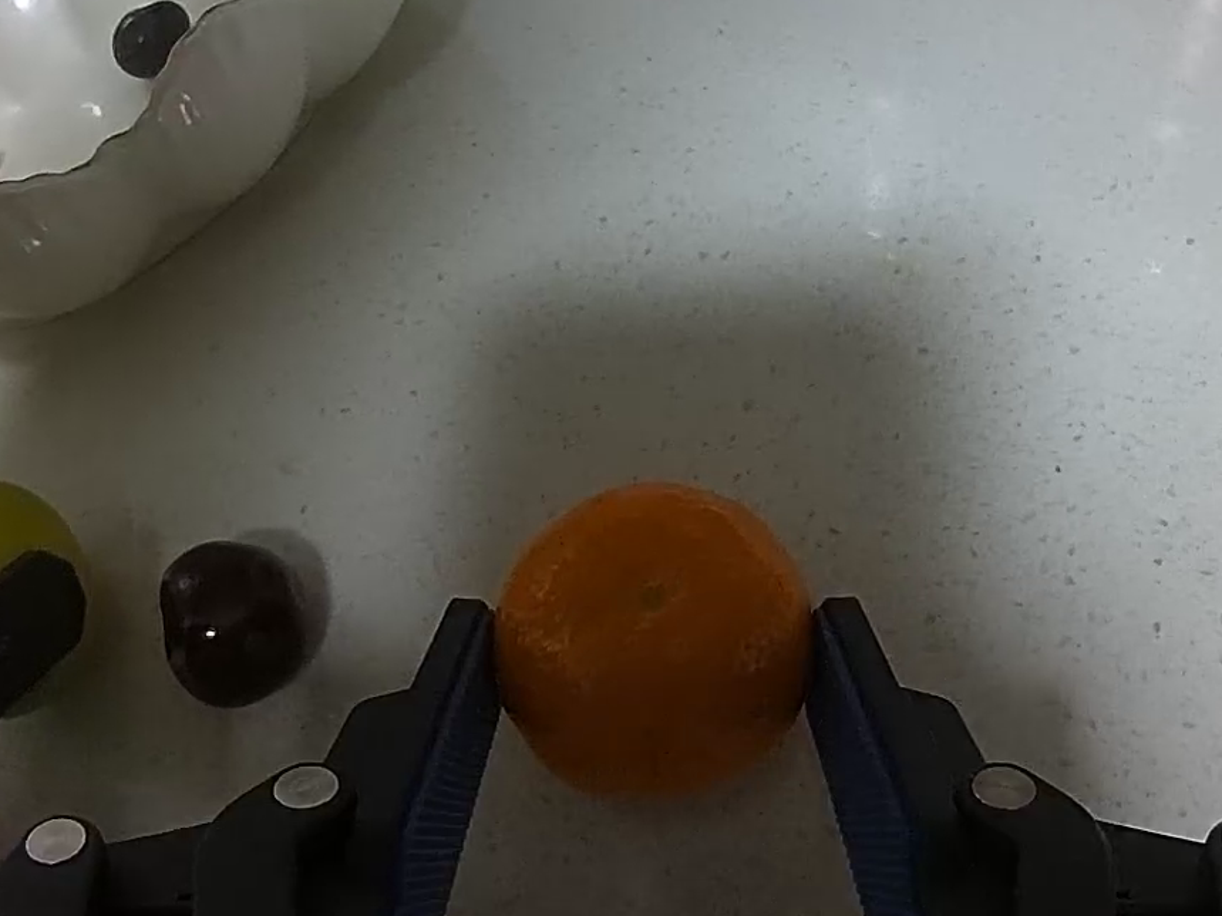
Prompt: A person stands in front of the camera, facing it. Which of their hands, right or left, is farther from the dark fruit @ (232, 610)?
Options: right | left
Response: left

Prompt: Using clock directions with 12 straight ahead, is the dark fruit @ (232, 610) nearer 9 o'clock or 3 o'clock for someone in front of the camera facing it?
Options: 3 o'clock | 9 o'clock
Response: 3 o'clock

